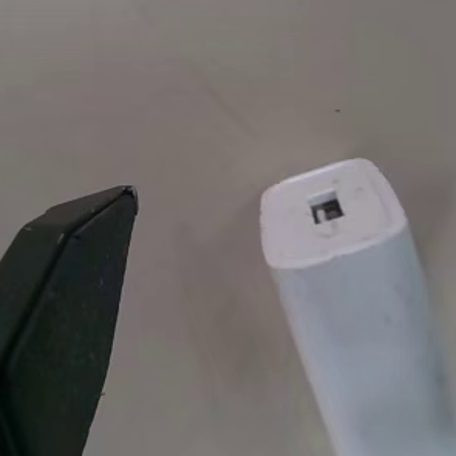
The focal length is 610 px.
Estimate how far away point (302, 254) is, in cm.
9.7
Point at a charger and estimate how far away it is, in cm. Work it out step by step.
Pixel: (359, 323)
Endpoints: (299, 353), (429, 308)
Size in pixels = sqrt((429 - 299)**2 + (353 - 308)**2) = 138 px
Physical size ~ 2.2 cm
Depth = focal length * physical size / size in pixels = 610 * 2.2 / 138 = 9.7 cm
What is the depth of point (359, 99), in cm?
12.3
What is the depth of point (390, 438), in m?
0.101
